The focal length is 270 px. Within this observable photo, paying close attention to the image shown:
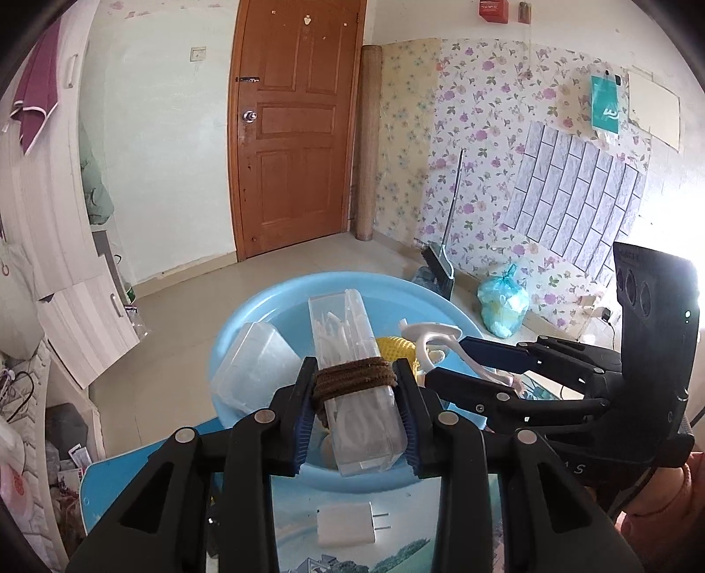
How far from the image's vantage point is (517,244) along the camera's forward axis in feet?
3.887

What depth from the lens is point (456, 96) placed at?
1091 mm

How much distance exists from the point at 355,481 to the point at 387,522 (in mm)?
100

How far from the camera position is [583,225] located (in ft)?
2.897

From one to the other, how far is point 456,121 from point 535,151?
462mm

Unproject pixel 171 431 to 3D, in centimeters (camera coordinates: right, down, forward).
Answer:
(-61.2, 45.5, 66.9)

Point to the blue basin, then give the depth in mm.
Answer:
[286, 299], 290 mm

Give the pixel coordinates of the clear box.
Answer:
(363, 426)

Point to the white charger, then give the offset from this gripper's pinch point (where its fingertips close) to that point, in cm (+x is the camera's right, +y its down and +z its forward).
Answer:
(348, 521), offset (-0.4, 13.8, 2.3)

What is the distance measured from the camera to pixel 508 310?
1.097 m

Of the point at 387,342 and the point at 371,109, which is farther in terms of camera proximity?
the point at 371,109

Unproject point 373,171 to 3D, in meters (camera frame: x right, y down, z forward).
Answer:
(0.132, -0.838, 1.704)

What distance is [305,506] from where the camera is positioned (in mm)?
179

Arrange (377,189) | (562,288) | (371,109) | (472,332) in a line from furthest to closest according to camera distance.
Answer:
(377,189), (371,109), (562,288), (472,332)

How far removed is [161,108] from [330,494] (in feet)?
5.006

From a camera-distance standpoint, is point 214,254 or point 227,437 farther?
point 214,254

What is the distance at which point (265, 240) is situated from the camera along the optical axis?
1.638 meters

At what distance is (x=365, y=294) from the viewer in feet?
1.067

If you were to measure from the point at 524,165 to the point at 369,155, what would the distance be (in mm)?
1005

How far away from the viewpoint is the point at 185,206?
1178 millimetres
